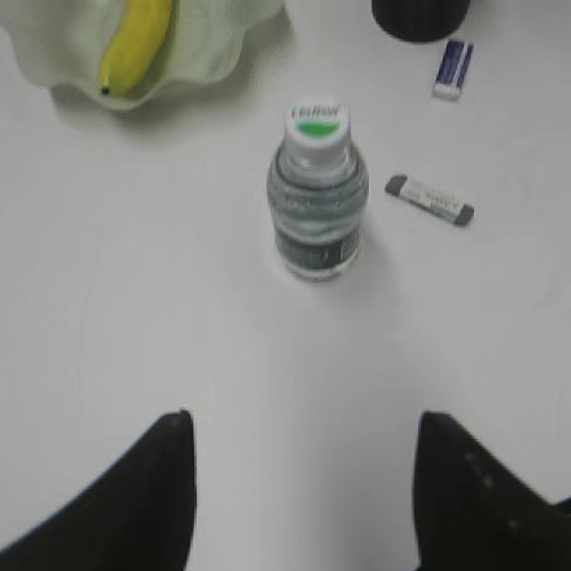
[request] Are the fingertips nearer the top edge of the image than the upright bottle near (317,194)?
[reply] No.
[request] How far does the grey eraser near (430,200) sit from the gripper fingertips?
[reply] 0.363 m.
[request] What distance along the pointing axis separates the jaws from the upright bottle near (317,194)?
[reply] 0.220 m.
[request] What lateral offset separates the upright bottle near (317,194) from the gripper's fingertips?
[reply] 0.011 m right.
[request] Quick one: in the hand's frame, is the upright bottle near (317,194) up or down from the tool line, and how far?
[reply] 0.004 m up.
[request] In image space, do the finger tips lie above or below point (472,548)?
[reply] Above.
